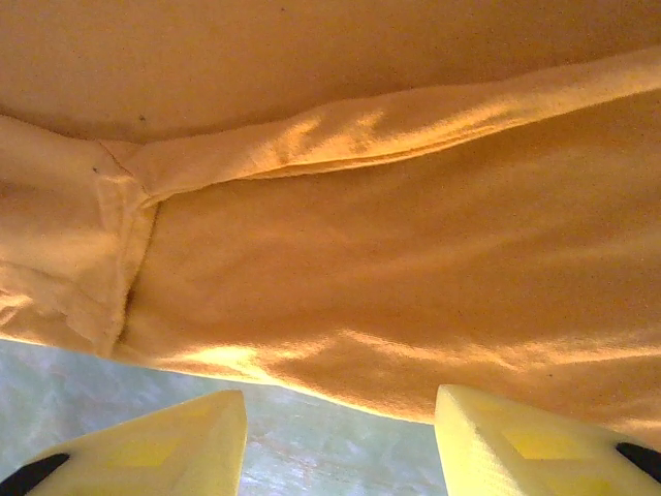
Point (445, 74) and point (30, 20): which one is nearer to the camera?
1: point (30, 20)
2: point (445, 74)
2
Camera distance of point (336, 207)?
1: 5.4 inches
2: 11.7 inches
1
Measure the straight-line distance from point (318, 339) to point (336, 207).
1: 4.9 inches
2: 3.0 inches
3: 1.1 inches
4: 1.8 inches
4
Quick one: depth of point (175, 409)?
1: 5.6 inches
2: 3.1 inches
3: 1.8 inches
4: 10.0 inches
2
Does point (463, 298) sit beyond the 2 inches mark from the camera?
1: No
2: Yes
2
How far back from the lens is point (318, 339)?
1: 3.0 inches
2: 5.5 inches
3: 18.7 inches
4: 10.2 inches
2
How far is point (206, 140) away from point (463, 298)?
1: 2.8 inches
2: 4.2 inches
2
